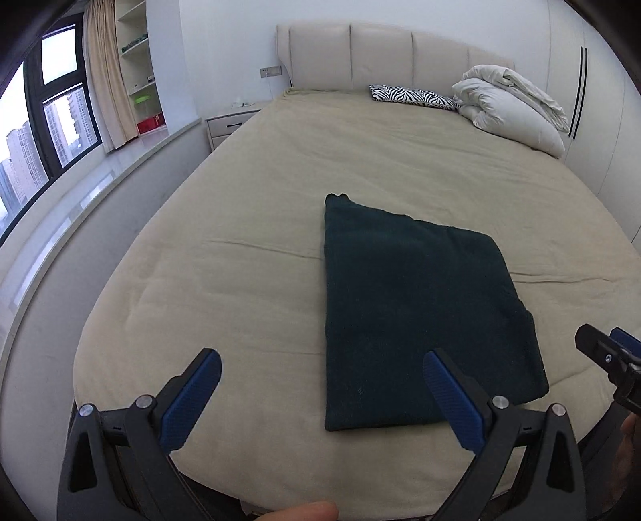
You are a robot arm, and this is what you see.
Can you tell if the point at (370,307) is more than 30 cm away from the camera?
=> no
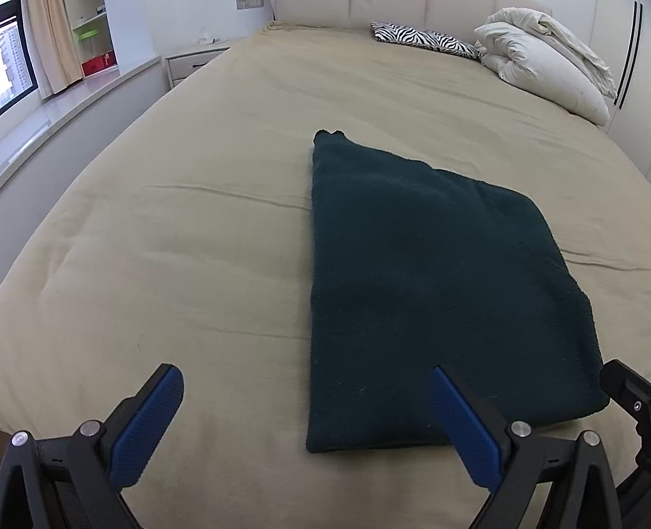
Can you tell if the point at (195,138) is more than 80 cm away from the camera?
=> no
